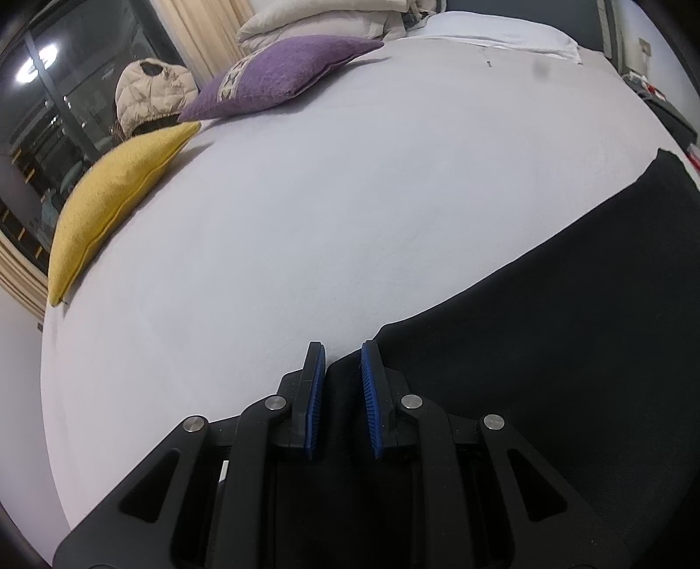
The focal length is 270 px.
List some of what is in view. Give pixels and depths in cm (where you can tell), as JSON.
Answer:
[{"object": "yellow cushion", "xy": [114, 197]}, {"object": "pants", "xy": [569, 328], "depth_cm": 10.3}, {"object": "purple cushion", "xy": [280, 79], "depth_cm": 37.5}]

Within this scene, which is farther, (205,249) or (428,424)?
(205,249)

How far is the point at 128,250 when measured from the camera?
0.304m

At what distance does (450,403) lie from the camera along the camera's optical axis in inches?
4.14

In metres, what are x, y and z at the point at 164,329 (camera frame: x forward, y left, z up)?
(0.189, 0.152, -0.038)

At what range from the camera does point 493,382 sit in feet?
0.345

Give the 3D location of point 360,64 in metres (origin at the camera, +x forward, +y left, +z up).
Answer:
(0.536, -0.037, 0.570)

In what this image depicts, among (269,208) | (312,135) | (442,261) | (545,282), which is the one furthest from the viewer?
(312,135)

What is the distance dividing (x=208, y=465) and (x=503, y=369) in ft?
0.406

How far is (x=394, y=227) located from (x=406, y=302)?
5.8cm

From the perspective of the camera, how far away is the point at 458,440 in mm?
66

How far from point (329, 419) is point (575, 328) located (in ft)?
0.428

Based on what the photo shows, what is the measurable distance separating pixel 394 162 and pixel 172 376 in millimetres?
252

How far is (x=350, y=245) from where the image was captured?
180 mm

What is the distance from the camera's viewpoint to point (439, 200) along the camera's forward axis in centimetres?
18.2

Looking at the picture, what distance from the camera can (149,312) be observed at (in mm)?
207

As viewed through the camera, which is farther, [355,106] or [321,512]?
[355,106]

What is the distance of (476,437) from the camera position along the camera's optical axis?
66 millimetres
